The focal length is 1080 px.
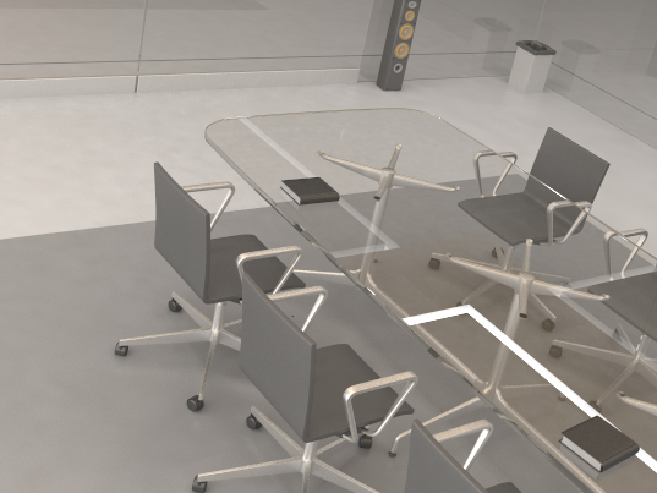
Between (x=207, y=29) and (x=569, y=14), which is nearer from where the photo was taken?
(x=207, y=29)

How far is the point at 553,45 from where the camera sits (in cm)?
843

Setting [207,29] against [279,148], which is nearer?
[279,148]

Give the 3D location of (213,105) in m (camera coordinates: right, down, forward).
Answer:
(-0.73, -0.89, 6.88)

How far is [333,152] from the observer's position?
186 inches

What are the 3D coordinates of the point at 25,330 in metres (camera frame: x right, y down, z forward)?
(-1.20, 0.33, 4.43)

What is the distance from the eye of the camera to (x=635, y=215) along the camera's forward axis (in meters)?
6.59

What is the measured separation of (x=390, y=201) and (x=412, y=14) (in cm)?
343

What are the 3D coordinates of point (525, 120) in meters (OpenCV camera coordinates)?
(1.43, -0.91, 7.75)

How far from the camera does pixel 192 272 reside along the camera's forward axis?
13.3 feet

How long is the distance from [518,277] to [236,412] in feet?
3.89

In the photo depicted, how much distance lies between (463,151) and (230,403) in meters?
1.64

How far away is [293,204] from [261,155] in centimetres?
44

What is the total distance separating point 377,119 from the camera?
5.19 metres

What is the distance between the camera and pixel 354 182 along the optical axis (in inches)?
177

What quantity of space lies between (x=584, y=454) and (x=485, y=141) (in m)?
4.33

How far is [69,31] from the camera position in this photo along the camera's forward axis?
6.38m

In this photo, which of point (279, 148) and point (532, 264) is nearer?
point (532, 264)

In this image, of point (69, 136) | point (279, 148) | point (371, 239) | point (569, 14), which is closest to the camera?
point (371, 239)

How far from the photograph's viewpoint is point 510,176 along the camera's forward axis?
16.0 ft

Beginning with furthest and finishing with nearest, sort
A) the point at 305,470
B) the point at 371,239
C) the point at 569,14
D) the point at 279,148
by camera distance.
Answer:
the point at 569,14 > the point at 279,148 > the point at 371,239 > the point at 305,470

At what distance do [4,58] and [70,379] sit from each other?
8.95 feet

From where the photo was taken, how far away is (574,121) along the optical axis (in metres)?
7.93
